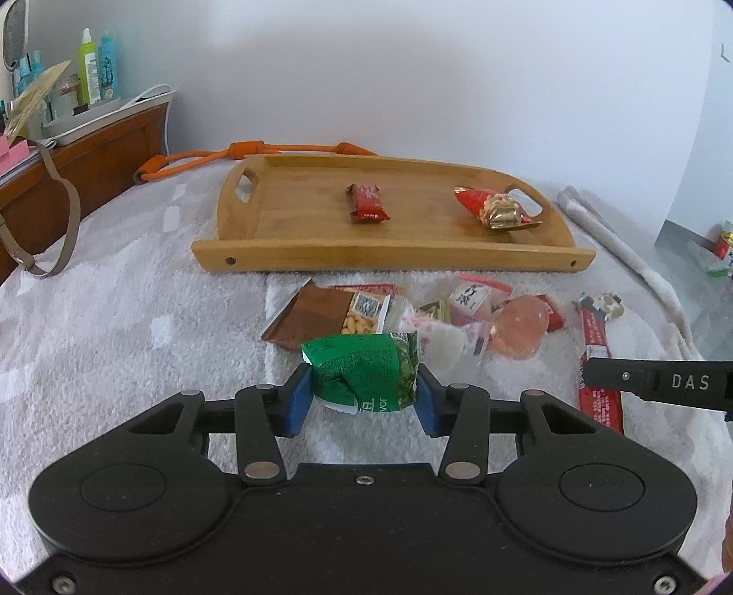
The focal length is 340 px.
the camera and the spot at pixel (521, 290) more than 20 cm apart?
Yes
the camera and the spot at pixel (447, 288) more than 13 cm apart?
Yes
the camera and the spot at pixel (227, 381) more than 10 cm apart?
Yes
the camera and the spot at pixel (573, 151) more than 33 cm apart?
Yes
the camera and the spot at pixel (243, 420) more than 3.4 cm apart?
Yes
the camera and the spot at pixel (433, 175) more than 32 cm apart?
Yes
